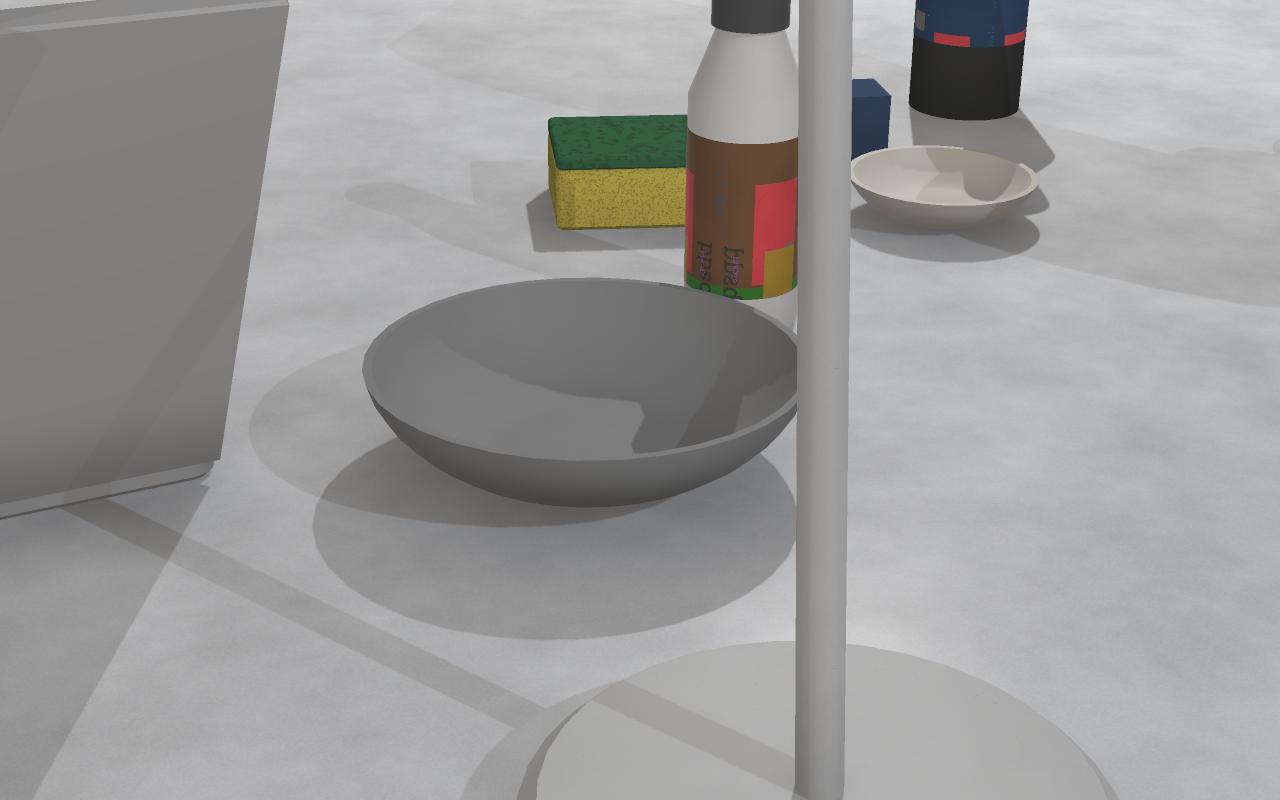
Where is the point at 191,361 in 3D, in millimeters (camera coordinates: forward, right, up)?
(589, -138, 12)

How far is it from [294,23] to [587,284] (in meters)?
0.565

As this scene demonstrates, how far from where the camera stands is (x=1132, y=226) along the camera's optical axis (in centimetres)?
88.2

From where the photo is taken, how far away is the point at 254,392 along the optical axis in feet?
2.321

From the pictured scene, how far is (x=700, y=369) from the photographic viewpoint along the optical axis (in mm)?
695

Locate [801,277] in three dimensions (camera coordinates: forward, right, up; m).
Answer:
(0.434, 0.037, 0.028)

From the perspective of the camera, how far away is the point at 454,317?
0.695 m

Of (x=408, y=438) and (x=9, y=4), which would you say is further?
(x=9, y=4)

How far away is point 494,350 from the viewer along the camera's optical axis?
2.298 feet

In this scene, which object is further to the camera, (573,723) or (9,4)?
(9,4)

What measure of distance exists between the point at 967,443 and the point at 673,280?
0.602ft

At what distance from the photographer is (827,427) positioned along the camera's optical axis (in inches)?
17.26

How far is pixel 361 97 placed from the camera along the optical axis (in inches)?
41.65

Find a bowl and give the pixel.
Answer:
(585, 388)

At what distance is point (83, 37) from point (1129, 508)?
0.363 meters

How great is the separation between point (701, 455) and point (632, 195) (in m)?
0.295

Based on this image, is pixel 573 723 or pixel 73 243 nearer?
pixel 573 723

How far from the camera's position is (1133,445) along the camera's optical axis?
676 mm
